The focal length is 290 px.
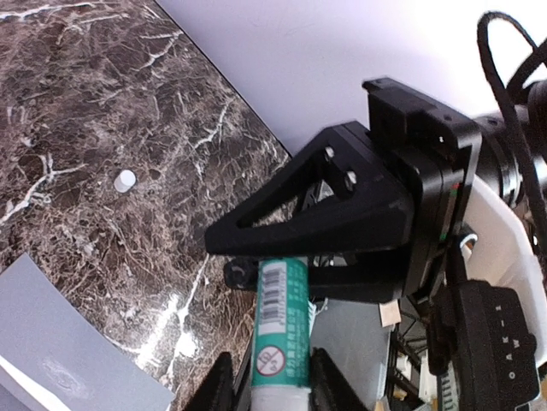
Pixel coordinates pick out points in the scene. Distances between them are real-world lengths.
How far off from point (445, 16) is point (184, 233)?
1.954ft

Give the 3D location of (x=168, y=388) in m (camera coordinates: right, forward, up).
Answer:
(-0.109, 0.272, -0.202)

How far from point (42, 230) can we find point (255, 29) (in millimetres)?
542

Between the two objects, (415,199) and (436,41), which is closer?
(415,199)

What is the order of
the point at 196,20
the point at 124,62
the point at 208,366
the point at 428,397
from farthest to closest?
the point at 428,397, the point at 196,20, the point at 124,62, the point at 208,366

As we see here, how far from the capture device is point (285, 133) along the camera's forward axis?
695mm

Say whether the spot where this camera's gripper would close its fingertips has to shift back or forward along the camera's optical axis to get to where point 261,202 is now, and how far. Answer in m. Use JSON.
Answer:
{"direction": "forward", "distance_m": 0.031}

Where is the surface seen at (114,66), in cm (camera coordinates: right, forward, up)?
(-22.0, 35.4, 20.3)

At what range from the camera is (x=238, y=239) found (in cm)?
11.2

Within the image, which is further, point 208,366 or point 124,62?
point 124,62

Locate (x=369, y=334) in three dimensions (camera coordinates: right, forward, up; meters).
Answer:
(0.256, 0.652, -0.316)

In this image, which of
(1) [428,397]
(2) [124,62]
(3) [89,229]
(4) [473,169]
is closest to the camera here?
(4) [473,169]

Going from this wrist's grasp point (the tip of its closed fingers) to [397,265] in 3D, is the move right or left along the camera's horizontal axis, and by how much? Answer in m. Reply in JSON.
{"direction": "right", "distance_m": 0.055}

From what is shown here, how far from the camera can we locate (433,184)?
3.34 inches

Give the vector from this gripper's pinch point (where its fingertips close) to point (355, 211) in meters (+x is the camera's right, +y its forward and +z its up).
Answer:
(0.027, 0.001, 0.053)

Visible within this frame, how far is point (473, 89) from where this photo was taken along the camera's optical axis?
474 mm

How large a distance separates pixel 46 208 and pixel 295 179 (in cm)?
26.1

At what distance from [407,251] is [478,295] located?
0.04 meters

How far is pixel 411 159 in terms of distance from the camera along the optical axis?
9.0cm

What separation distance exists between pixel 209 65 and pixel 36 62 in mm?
338

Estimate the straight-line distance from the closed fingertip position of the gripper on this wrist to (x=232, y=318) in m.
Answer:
0.30

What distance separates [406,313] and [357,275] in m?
3.63

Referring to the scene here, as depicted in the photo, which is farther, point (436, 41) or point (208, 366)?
point (436, 41)

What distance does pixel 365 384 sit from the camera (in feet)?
1.85

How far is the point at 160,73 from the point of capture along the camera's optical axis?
0.42 metres

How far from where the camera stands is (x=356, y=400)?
0.197 feet

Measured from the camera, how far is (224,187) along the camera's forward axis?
0.45 metres
